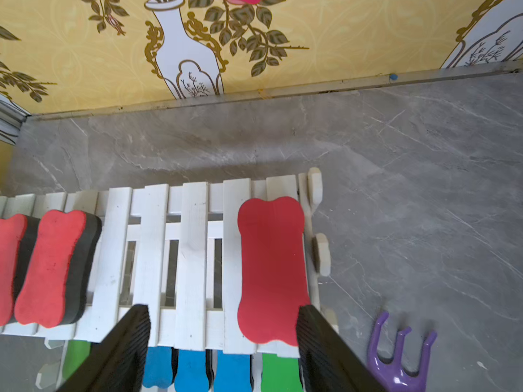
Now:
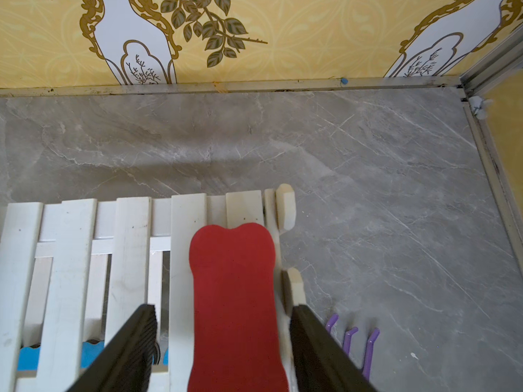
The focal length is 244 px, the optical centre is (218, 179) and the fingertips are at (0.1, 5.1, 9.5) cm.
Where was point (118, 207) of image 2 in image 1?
[184, 189]
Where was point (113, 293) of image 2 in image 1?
[182, 252]
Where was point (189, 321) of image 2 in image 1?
[238, 266]
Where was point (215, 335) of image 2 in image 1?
[257, 277]
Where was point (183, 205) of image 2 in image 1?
[232, 187]
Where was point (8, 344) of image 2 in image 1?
[113, 283]
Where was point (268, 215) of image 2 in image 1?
[301, 194]
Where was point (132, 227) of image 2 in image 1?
[195, 204]
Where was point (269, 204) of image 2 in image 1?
[302, 185]
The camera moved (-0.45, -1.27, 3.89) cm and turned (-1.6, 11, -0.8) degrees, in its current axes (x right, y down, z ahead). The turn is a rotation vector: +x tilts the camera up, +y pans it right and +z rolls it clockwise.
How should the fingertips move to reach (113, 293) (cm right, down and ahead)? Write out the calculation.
Match in image 1: (182, 252)
Lens distortion: small
With the camera's turn undone = (182, 252) rotated by (1.6, -11, 0.8) degrees = (132, 247)
Parallax in y = 247 - 293 = -46 px
Pixels from centre = 247 - 179 = 68 px
Depth = (focal length * move down - pixels from centre * move ahead) / parallax = (244 * (-1.27) - 68 * 3.89) / (-46) = (-309.88 - 264.52) / (-46) = -574.4 / (-46) = 12.5 cm
Right of the camera: about -5.4 cm
Down from the camera: about 5.5 cm
From the fingertips = (right, down, depth) - fingertips = (-5.4, 5.5, 12.5) - (0.1, 5.1, 9.5) = (-5.5, 0.4, 3.0) cm
Between the fingers? no
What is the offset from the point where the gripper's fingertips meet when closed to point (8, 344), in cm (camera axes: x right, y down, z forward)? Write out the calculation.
Match in image 1: (113, 283)
Lens distortion: small
With the camera's turn undone = (113, 283) rotated by (1.6, -11, 0.8) degrees = (52, 284)
Parallax in y = 284 - 344 = -60 px
Pixels from centre = 284 - 179 = 105 px
Depth = (focal length * move down - pixels from centre * move ahead) / parallax = (244 * (-1.27) - 105 * 3.89) / (-60) = (-309.88 - 408.45) / (-60) = -718.33 / (-60) = 12.0 cm
Right of the camera: about -10.4 cm
Down from the camera: about 7.6 cm
From the fingertips = (right, down, depth) - fingertips = (-10.4, 7.6, 12.0) - (0.1, 5.1, 9.5) = (-10.5, 2.5, 2.5) cm
Between the fingers? no
